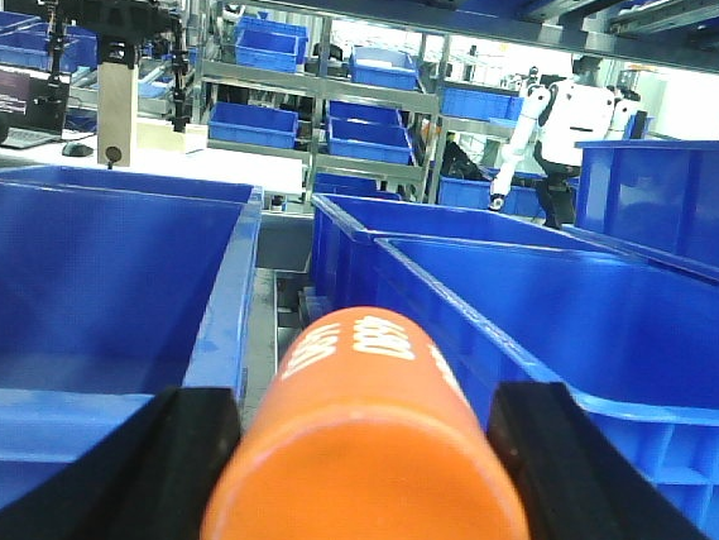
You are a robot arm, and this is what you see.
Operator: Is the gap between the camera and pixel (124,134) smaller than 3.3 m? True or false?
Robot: true
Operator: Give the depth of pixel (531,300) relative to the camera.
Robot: around 0.67 m
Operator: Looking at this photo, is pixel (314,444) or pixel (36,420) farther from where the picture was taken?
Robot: pixel (36,420)
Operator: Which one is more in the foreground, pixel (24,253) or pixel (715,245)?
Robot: pixel (24,253)
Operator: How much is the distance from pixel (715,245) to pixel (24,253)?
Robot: around 0.78 m
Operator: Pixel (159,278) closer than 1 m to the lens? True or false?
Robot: true
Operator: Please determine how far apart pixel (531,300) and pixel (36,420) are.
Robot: around 0.56 m
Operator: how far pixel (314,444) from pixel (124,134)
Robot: around 1.74 m
